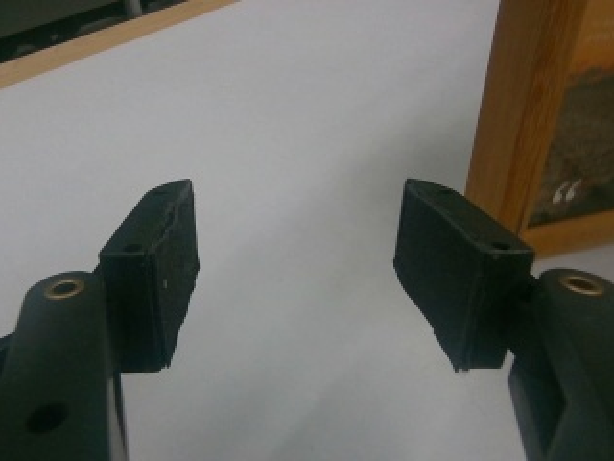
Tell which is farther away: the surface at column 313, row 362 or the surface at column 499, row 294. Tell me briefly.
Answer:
The surface at column 313, row 362, by depth.
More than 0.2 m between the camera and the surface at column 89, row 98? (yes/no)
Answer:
yes
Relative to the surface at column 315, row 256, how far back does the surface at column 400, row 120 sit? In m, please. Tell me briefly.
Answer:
0.087 m farther.
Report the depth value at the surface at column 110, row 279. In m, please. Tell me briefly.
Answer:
The depth is 0.074 m.
